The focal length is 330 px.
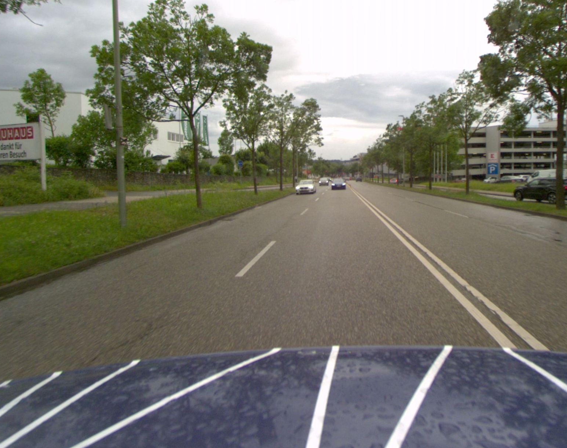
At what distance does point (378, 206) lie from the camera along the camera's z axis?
17441mm

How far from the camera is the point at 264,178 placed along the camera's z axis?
6468cm

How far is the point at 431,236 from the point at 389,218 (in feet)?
12.3

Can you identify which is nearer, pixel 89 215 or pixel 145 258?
pixel 145 258

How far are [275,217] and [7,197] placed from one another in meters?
9.51

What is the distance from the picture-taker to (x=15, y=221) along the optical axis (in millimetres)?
9769

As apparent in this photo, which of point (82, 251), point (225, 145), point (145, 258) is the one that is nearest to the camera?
point (82, 251)

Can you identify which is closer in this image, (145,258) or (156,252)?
(145,258)

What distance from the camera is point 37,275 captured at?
6.58 meters

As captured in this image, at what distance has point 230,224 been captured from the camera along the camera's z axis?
1348 cm

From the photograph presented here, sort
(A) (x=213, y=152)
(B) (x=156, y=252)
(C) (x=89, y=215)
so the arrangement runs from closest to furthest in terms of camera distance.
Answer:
(B) (x=156, y=252) < (C) (x=89, y=215) < (A) (x=213, y=152)

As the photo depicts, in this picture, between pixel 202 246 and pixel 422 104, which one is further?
pixel 422 104

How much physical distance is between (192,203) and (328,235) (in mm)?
8750

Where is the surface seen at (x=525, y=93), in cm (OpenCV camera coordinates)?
(1021, -545, 1206)

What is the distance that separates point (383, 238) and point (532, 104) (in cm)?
1232

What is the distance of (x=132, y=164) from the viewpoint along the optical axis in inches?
1095

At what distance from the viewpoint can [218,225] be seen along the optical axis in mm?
13476

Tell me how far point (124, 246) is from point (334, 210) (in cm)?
992

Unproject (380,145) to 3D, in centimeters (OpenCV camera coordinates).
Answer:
(2052, -1620, 6589)

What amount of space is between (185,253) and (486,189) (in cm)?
3589

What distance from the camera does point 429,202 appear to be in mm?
19562

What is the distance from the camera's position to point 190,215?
13700 millimetres

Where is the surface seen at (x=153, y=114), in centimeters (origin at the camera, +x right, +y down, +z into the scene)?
(-547, -477, 1497)
